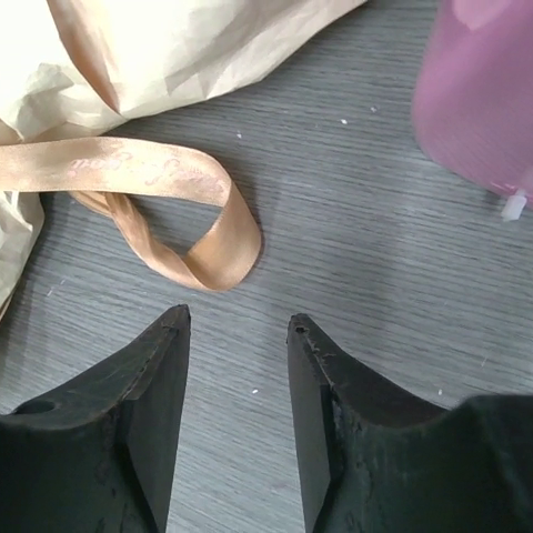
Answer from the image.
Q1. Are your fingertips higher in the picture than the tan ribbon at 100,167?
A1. No.

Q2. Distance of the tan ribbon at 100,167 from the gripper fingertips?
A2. My estimate: 9.7 centimetres.

